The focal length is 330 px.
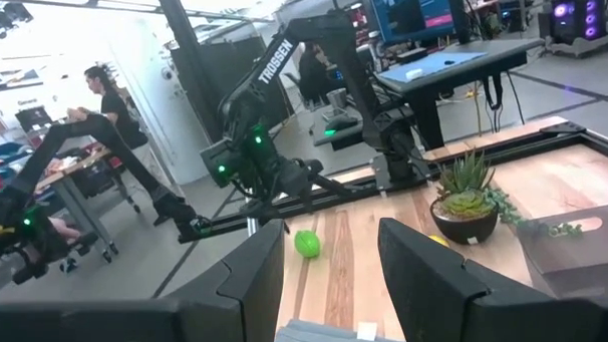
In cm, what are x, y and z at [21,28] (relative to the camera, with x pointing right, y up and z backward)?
(-302.9, 152.8, -345.8)

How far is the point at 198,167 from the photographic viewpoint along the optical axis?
439.3cm

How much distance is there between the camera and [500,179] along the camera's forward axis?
26.16 inches

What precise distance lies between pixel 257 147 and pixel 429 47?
1.240 metres

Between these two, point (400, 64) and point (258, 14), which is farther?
point (258, 14)

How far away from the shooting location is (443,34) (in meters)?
0.976

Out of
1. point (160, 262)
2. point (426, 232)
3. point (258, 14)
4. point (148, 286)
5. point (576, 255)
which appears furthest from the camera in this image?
point (258, 14)

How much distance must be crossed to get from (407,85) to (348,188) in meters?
0.478

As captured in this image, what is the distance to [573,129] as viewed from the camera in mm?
701

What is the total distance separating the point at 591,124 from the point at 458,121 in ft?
3.385

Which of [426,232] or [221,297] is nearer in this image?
[221,297]

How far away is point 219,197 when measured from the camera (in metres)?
3.611

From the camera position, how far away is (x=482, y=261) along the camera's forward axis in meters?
0.488

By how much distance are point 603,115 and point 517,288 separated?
10.895ft

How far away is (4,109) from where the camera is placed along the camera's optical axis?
350.1 cm

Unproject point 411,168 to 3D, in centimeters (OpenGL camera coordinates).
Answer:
(25.3, 0.5, -76.9)

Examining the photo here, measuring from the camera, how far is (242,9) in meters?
4.454

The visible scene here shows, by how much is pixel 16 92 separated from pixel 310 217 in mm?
4311

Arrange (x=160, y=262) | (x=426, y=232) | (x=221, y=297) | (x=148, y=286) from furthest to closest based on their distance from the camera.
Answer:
(x=160, y=262) > (x=148, y=286) > (x=426, y=232) > (x=221, y=297)

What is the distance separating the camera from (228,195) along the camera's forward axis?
357.1 centimetres

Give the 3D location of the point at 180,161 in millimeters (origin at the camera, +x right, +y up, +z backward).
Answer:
(-1626, 119, -4260)

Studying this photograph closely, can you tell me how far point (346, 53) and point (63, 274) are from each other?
3.966m
